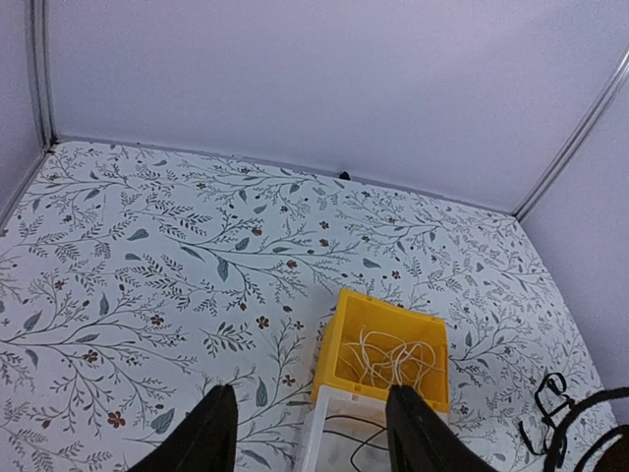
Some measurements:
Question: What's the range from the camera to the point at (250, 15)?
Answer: 441 mm

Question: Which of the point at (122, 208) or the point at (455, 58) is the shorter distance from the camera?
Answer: the point at (122, 208)

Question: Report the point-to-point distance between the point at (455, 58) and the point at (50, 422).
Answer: 792 mm

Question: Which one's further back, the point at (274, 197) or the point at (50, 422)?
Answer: the point at (274, 197)

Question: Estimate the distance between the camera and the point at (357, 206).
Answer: 615 mm

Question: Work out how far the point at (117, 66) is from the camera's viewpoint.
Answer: 457 mm

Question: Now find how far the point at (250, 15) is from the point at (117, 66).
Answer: 241 mm

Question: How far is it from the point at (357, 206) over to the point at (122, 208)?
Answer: 404 mm

